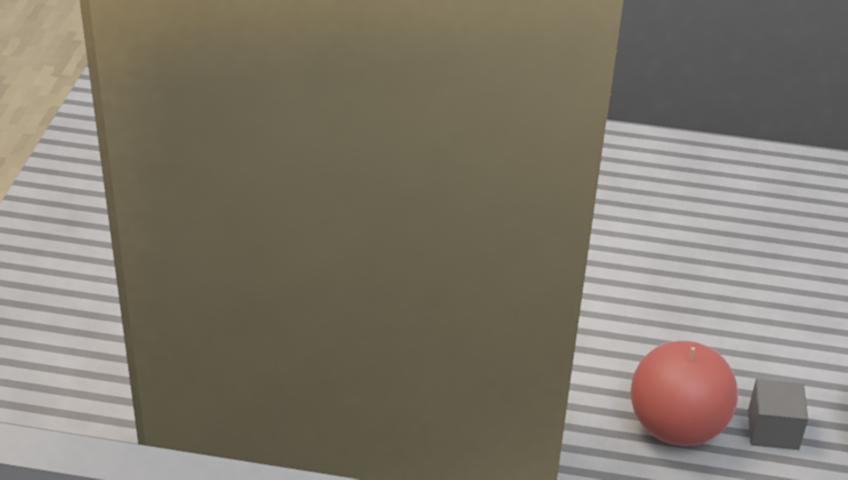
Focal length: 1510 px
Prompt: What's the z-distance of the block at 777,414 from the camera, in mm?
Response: About 1160 millimetres

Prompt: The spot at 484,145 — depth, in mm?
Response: About 739 millimetres

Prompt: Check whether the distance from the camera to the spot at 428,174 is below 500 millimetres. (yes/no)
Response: No

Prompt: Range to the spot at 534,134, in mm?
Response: About 738 millimetres

